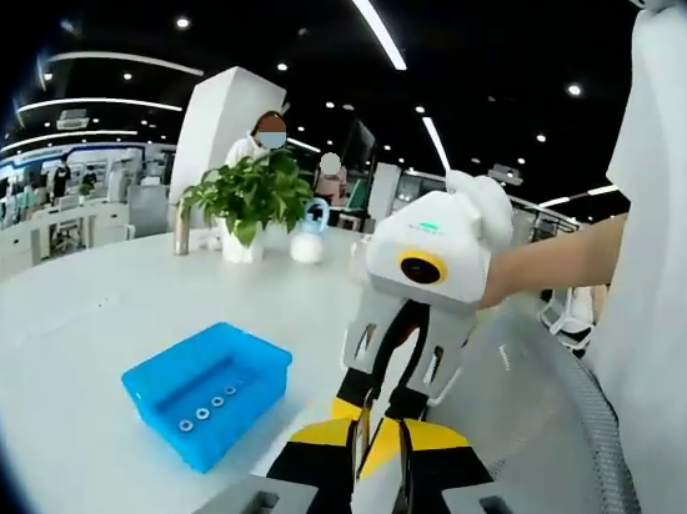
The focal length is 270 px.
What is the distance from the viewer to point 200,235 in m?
1.010

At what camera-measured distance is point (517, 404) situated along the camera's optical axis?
0.631 ft

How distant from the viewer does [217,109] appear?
2.310 meters

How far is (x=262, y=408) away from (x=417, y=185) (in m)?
5.571

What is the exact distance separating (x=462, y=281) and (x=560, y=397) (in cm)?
16.7

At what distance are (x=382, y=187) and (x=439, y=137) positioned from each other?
73.96 inches

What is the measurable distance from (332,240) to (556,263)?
3.821 feet

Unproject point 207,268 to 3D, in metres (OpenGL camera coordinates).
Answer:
(-0.373, -0.021, -0.655)

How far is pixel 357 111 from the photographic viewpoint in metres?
3.637

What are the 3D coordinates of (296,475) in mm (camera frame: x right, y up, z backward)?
(-17, -63, -57)

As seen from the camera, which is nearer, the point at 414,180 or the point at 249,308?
the point at 249,308

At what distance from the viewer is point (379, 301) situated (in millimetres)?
183

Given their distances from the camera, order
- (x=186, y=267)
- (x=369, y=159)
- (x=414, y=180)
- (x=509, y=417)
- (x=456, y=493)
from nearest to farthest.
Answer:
(x=456, y=493) → (x=509, y=417) → (x=186, y=267) → (x=369, y=159) → (x=414, y=180)

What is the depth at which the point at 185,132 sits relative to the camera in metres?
2.589

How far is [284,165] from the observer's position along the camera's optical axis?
0.712 m

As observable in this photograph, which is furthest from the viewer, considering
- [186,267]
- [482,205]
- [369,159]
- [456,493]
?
[369,159]

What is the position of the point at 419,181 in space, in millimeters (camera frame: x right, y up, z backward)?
(1544, 1631, -5267)

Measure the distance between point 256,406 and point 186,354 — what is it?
109 millimetres

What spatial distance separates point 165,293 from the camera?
0.470m

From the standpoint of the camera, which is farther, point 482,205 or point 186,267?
point 186,267

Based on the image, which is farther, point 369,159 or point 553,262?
point 369,159

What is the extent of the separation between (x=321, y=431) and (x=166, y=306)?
48.3cm

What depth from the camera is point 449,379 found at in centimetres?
14.1
